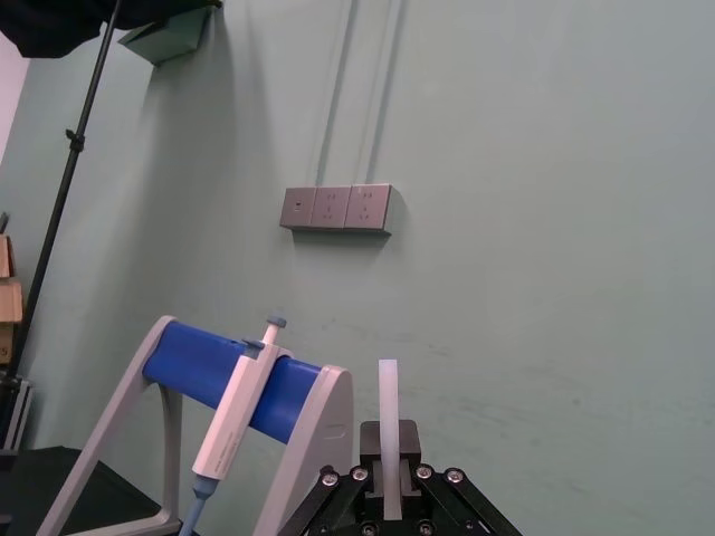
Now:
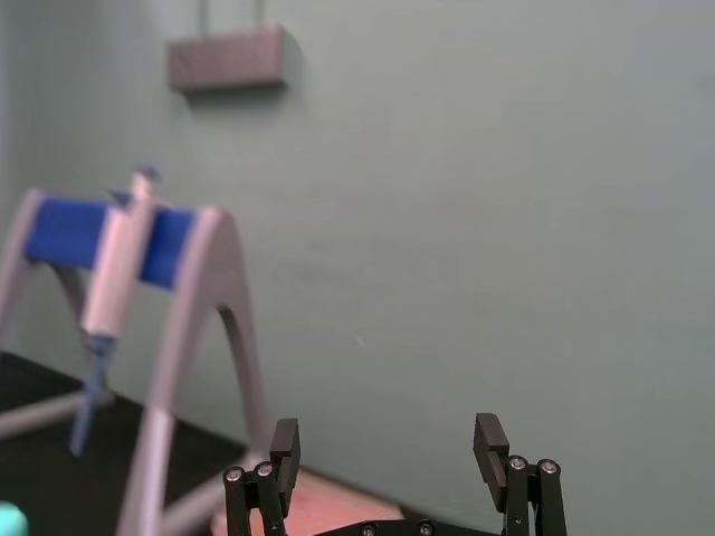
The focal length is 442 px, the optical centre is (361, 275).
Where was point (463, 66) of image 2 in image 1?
[563, 237]
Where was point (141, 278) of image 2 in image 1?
[251, 423]
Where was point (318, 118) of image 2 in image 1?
[416, 268]
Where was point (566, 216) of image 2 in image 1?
[680, 400]
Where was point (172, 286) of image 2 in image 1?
[288, 441]
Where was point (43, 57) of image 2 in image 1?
[179, 189]
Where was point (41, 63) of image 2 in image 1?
[177, 193]
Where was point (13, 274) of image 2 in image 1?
[129, 392]
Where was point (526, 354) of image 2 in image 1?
out of view
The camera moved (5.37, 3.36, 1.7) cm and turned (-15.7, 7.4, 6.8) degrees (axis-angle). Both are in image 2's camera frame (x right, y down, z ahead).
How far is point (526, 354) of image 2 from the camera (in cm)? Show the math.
In image 1: out of view, so can't triangulate
Estimated depth ≈ 62.7 cm
